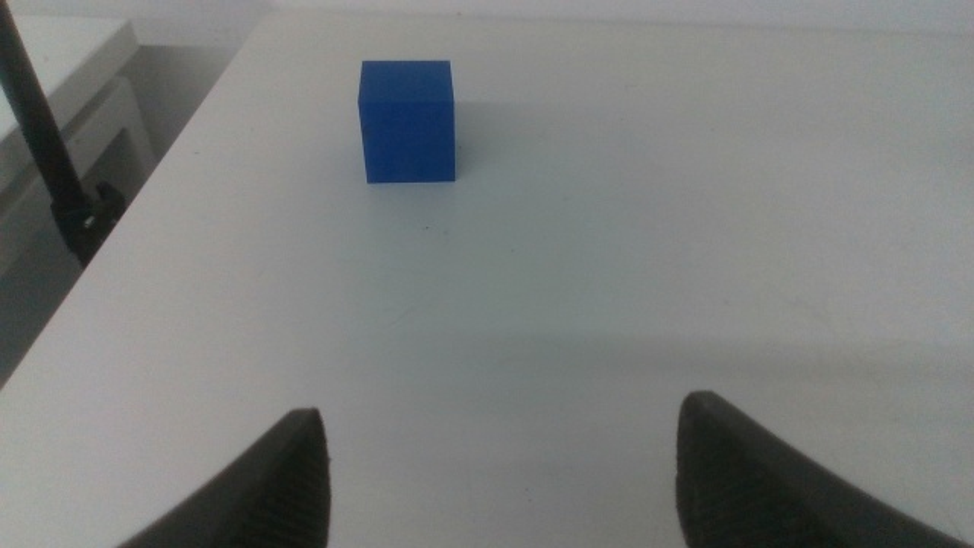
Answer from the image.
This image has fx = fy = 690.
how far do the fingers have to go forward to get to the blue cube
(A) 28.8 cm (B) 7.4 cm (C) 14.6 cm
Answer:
(A) 28.8 cm
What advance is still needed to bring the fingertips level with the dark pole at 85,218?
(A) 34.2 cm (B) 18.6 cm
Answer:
(A) 34.2 cm
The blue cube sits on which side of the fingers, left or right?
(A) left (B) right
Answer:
(A) left
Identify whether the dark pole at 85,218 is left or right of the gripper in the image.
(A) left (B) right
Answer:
(A) left
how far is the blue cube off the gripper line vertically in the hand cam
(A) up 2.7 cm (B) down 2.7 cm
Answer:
(A) up 2.7 cm
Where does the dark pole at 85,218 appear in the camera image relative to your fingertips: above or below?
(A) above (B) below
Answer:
(A) above
